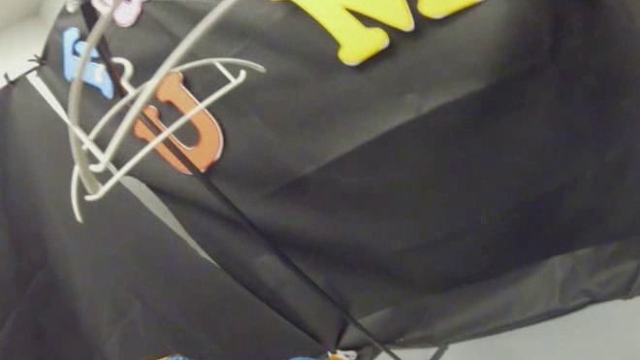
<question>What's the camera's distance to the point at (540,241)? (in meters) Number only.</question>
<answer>0.666</answer>
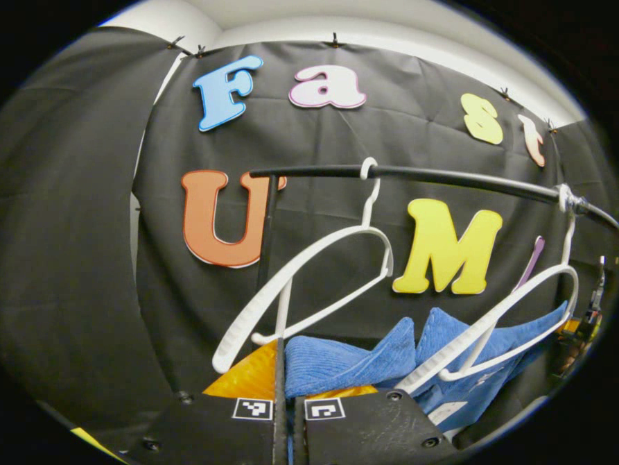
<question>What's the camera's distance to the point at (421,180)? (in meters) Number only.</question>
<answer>0.208</answer>
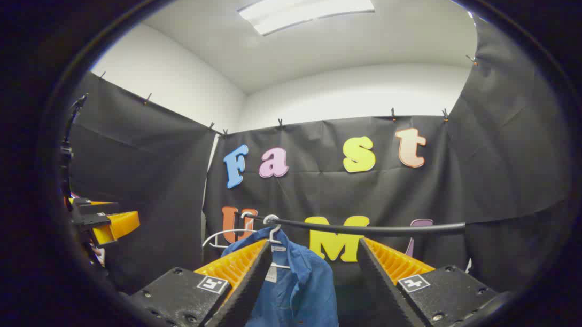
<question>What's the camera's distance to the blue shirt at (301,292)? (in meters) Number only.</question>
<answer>0.340</answer>
